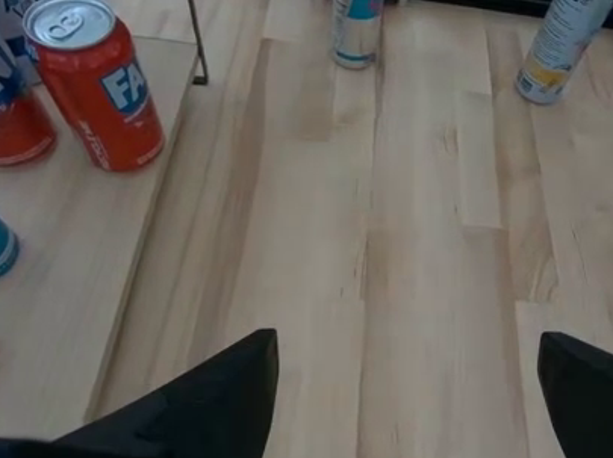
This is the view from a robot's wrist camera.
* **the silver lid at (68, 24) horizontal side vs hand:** left
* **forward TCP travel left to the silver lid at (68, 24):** 26.2 cm
